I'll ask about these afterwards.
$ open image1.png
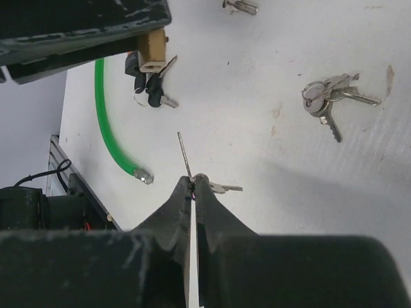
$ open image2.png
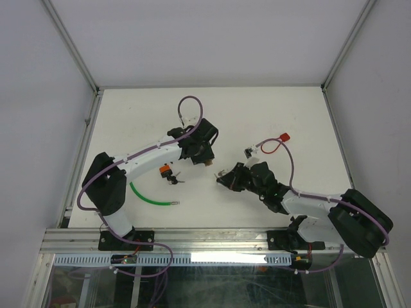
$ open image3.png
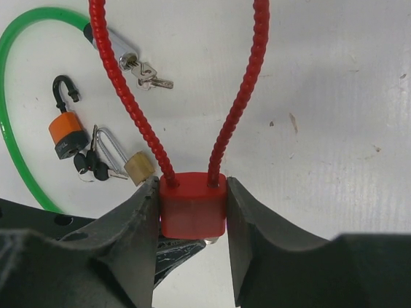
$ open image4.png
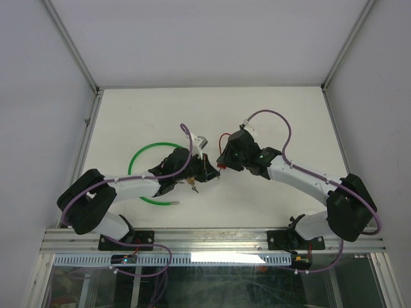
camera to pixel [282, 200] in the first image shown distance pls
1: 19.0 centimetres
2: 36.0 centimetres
1
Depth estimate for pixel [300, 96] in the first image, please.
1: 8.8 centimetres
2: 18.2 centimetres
2
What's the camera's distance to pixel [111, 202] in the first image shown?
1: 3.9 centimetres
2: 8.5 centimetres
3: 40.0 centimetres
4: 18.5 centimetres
3
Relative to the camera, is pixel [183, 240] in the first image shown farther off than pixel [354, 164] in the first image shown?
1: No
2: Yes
1
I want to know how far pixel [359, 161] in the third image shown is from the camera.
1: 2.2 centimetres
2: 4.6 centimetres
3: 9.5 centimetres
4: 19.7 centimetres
4
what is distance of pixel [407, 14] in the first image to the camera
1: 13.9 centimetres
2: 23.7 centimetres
1
